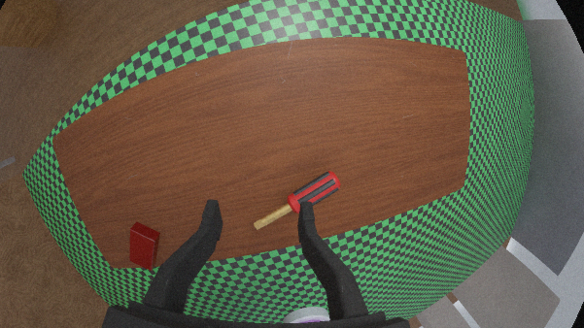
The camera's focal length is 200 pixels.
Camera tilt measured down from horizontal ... 71°
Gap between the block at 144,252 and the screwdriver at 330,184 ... 12.6 cm
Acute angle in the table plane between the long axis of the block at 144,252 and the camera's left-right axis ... 63°
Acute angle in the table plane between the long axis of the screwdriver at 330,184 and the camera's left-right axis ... 30°
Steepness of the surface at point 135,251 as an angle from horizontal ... 1°
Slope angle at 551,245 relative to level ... 90°
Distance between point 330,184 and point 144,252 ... 24.6 cm
